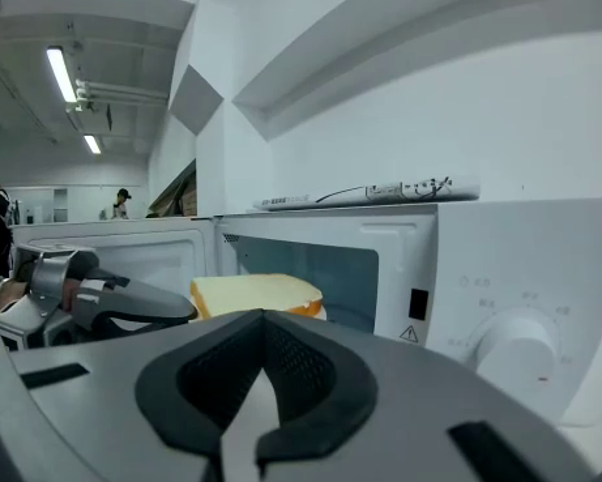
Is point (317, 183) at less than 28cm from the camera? nope
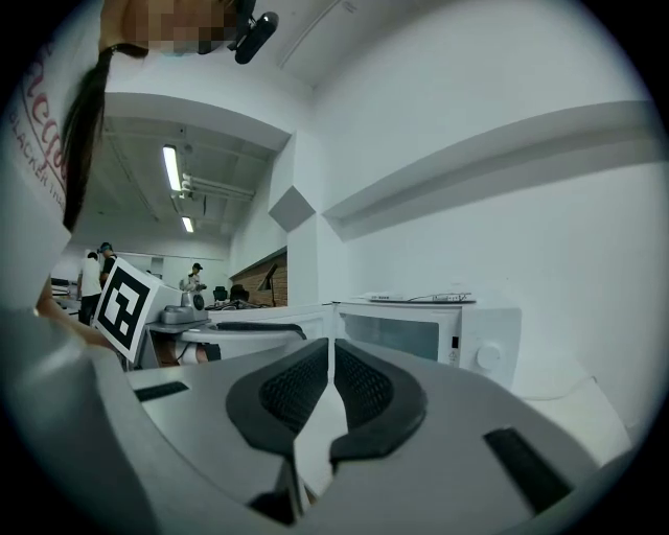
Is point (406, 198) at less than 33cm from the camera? nope
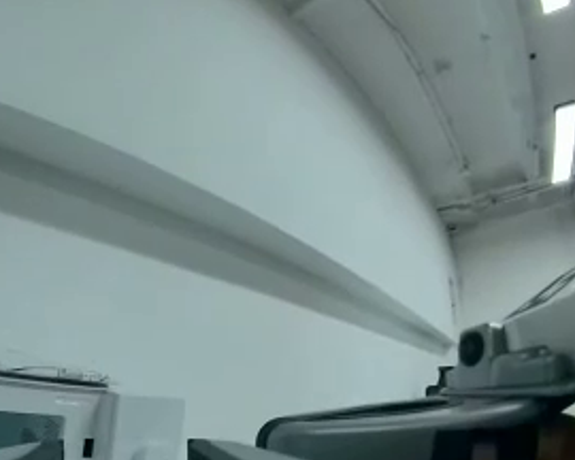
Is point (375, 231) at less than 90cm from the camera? nope
